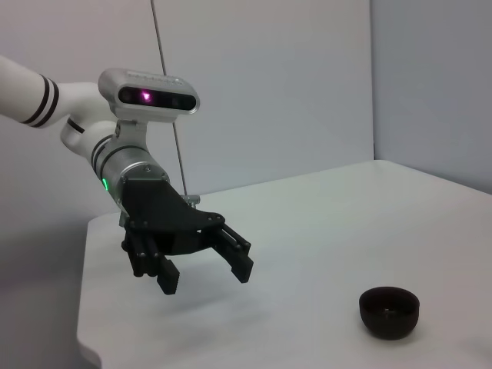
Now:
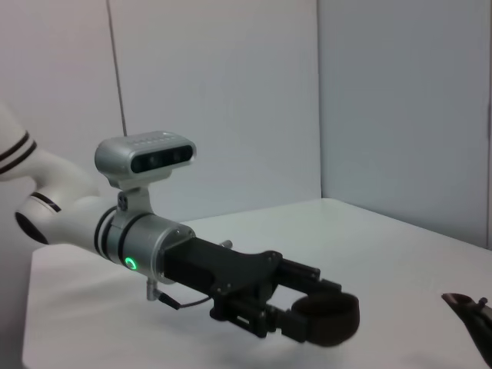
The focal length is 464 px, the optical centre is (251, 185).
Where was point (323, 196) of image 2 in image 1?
[376, 158]
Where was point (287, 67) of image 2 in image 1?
[335, 20]
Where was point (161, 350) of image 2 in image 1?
[207, 326]
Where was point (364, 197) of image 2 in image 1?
[420, 159]
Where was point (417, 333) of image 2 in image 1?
[475, 314]
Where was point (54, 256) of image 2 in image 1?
[108, 225]
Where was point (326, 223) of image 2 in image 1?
[378, 188]
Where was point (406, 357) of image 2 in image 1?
[461, 341]
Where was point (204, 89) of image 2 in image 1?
[247, 50]
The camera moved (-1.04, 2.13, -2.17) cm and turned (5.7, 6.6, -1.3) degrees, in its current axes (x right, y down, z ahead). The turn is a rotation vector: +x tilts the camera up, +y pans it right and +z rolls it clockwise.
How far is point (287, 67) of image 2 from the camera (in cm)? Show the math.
Match in image 1: (335, 20)
Lens distortion: small
Without the rotation = (335, 20) rotated by (-5.7, -6.6, 1.3) degrees = (282, 74)
Disparity in y = 74 - 67 = 7 px, too small to triangulate
Depth: about 92.1 cm
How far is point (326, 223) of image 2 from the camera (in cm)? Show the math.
Match in image 1: (378, 188)
Lens distortion: small
Without the rotation = (378, 188) rotated by (-5.7, -6.6, 1.3) degrees = (322, 236)
Disparity in y = 236 - 223 = 13 px
Pixels from centre = 236 - 185 = 51 px
Depth = (focal length * move down - pixels from centre * move ahead) / disparity = (464 * 2.13 - 51 * (-2.17)) / 13 = (988.32 - (-110.67)) / 13 = 1098.99 / 13 = 84.5 cm
